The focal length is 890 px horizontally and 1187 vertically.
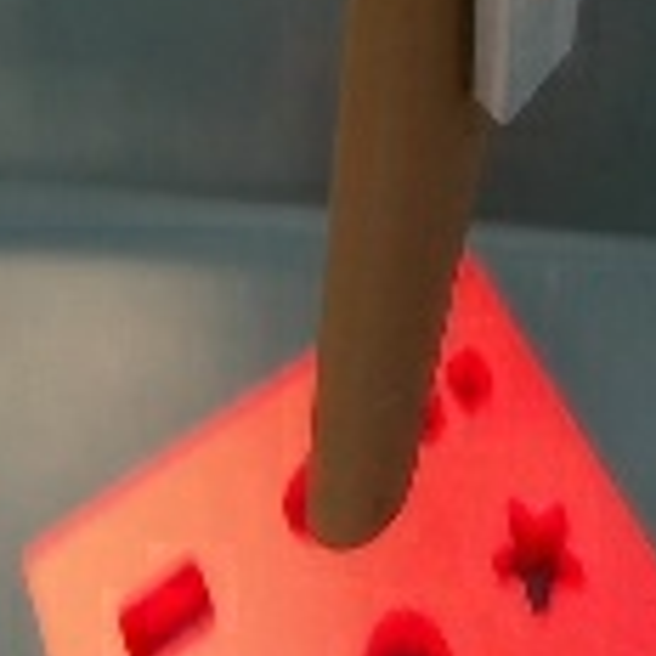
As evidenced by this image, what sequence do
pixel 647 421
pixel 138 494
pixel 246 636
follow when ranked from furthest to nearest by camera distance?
pixel 647 421, pixel 138 494, pixel 246 636

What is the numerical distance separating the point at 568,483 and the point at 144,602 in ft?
0.605

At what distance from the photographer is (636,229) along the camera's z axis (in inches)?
19.39

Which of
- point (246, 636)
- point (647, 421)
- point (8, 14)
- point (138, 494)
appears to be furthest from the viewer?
point (8, 14)

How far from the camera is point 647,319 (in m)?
0.475

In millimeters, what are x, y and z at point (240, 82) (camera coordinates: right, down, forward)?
(-48, -102, 481)

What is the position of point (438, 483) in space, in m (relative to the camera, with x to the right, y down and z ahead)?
(0.049, 0.050, 0.394)

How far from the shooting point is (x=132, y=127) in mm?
507

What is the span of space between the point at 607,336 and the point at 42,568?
11.46 inches

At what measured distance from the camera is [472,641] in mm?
364

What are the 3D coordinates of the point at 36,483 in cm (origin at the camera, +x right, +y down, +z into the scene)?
(-14.4, 5.7, 46.3)

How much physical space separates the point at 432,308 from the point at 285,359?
0.310 m

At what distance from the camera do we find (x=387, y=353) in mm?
181

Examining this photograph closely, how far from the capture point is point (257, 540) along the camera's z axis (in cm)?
39.0

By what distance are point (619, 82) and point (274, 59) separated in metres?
0.183

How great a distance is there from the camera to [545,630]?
363 millimetres

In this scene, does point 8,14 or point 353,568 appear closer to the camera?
point 353,568

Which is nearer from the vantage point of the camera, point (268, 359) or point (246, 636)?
point (246, 636)

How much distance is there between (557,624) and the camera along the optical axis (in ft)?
1.195

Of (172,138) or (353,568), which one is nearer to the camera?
(353,568)

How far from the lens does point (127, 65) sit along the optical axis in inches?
19.15

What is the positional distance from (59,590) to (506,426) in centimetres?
19.7

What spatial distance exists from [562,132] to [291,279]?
6.41 inches
